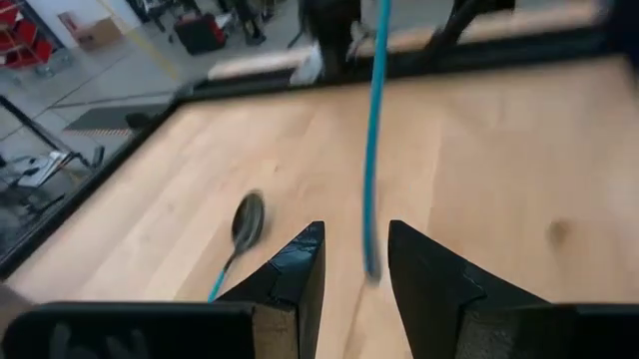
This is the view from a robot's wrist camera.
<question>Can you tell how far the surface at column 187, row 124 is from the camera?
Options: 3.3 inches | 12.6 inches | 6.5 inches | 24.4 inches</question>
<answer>24.4 inches</answer>
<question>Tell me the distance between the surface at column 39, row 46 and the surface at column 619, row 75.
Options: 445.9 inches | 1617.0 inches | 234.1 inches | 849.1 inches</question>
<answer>234.1 inches</answer>
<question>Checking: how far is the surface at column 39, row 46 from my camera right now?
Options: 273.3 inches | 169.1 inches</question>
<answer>169.1 inches</answer>
